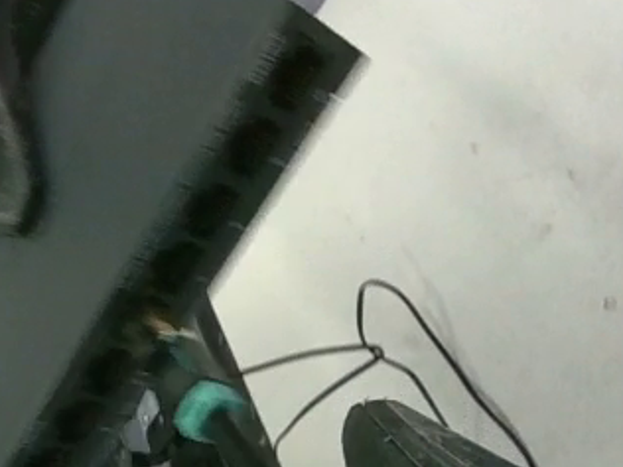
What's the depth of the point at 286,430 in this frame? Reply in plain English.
24.0 inches.
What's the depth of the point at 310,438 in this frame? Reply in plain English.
23.2 inches.
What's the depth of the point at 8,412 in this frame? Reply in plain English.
7.5 inches.
